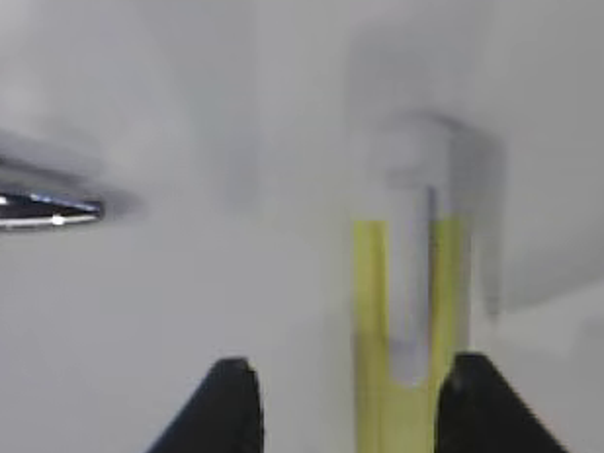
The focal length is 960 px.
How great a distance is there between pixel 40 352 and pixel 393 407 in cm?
5.5

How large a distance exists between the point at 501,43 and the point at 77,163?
6.3 centimetres

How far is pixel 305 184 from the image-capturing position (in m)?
0.139

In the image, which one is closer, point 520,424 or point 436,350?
point 520,424

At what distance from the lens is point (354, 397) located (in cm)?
15.1

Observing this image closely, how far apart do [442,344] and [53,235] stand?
0.197 feet

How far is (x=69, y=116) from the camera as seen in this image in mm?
138

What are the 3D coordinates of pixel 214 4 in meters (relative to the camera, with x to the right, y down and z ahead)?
(-0.012, -0.030, 0.131)

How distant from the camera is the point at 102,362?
0.499 feet

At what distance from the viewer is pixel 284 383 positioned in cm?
15.2

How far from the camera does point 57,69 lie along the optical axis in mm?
136

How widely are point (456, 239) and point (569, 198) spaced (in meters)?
0.017

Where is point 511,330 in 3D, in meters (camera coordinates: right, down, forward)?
(0.032, 0.016, 0.146)

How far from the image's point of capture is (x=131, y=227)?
0.472 feet

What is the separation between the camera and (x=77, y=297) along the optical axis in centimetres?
14.8

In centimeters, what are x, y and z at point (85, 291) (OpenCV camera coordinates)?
(-3.3, 1.0, 14.8)

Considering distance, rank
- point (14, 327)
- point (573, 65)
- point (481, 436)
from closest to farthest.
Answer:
point (481, 436)
point (573, 65)
point (14, 327)

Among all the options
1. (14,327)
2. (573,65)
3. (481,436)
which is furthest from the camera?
(14,327)

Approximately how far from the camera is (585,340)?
146 millimetres

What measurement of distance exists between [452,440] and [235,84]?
59 millimetres

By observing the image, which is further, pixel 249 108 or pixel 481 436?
pixel 249 108

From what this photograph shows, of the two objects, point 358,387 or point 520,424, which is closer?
point 520,424

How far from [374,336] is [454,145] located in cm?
3.1
